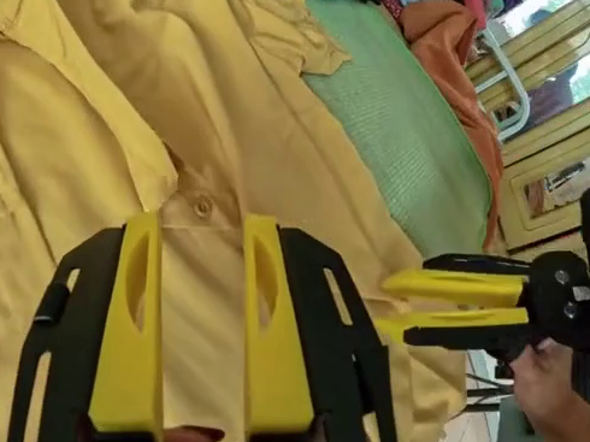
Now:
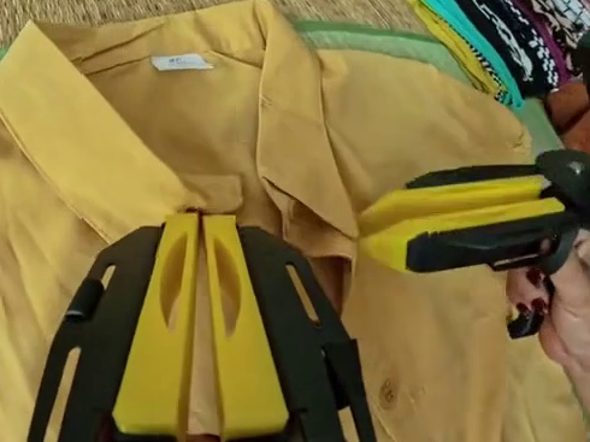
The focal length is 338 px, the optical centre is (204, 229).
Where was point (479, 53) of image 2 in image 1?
out of view
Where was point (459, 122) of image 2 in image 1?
out of view
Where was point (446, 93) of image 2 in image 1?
out of view
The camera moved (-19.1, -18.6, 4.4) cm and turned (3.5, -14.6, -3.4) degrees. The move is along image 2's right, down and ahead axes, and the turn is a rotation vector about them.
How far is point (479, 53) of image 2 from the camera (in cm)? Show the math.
In image 1: out of view, so can't triangulate
Estimated depth ≈ 44.9 cm
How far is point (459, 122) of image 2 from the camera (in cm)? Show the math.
In image 1: out of view, so can't triangulate
Estimated depth ≈ 38.0 cm
